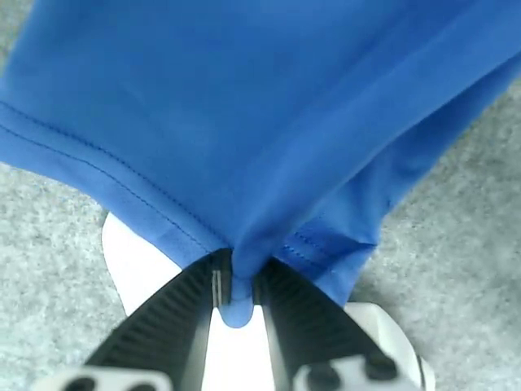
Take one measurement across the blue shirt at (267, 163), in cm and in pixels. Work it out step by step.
Physical size ≈ 15.4 cm
Edge pixels: (8, 163), (434, 163)
Size in the image = 434 - 8 = 426 px
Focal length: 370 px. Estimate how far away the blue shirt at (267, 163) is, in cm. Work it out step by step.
Depth = focal length · physical size / size in the image = 370 · 15.4 / 426 = 13.4 cm
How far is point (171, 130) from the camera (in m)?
0.134
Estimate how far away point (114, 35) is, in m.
0.119
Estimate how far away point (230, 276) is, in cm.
12.2
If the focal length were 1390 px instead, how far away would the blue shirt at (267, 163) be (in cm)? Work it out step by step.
Depth = focal length · physical size / size in the image = 1390 · 15.4 / 426 = 50.2 cm
